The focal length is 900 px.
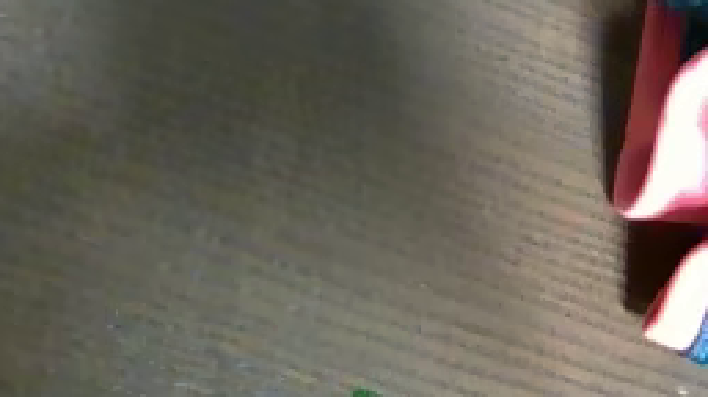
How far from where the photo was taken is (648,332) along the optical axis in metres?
0.22

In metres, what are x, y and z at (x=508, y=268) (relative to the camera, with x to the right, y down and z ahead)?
(0.035, 0.016, 0.219)

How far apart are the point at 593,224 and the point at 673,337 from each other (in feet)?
0.10

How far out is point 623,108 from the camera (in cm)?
23.5

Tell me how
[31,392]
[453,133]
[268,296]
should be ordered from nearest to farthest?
[31,392] → [268,296] → [453,133]

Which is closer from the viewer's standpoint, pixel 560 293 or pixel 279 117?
pixel 279 117

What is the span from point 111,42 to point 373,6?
62 mm

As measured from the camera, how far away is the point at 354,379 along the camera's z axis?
0.20 m

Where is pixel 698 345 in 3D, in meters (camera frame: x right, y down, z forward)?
(0.076, 0.033, 0.217)

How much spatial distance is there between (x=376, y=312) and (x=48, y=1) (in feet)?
0.33

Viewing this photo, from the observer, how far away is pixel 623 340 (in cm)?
22.8

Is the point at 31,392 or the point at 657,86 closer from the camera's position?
the point at 31,392

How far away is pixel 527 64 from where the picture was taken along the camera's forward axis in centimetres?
22.6

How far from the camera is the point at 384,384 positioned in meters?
0.20

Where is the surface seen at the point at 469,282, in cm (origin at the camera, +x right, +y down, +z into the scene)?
(2.6, 1.9, 21.5)

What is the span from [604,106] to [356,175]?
6.7 cm

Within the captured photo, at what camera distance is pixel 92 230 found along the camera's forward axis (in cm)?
18.4

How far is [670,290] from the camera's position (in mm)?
217

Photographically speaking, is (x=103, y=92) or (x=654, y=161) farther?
(x=654, y=161)

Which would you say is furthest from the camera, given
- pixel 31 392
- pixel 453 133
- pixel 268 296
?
pixel 453 133

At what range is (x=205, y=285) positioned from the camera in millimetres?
192

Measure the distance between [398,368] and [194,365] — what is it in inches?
1.84

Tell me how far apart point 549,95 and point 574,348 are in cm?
6.1
